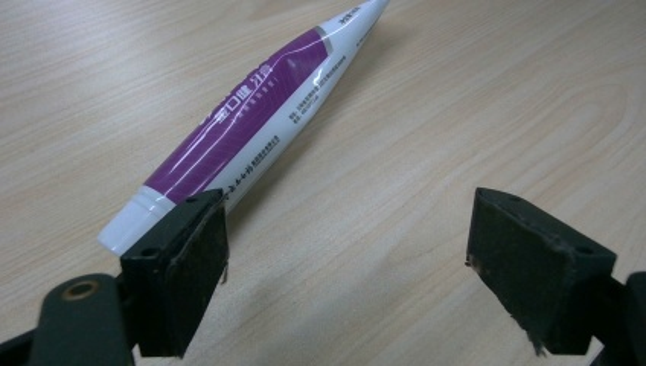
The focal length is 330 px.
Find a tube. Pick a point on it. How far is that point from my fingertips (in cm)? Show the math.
Where the fingertips would meet: pixel (351, 205), depth ≈ 11.4 cm
Tube: pixel (236, 142), depth ≈ 12.8 cm
Ahead = object depth - fingertip depth = 12.8 - 11.4 = 1.4 cm
Right of the fingertips ≈ -4.3 cm
Down from the fingertips ≈ -2.3 cm
Total distance = √(ahead² + right² + down²) = √(1.4² + (-4.3)² + (-2.3)²) = 5.1 cm
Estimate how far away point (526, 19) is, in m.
0.223
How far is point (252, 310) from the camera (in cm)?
11.9
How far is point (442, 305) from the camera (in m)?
0.120
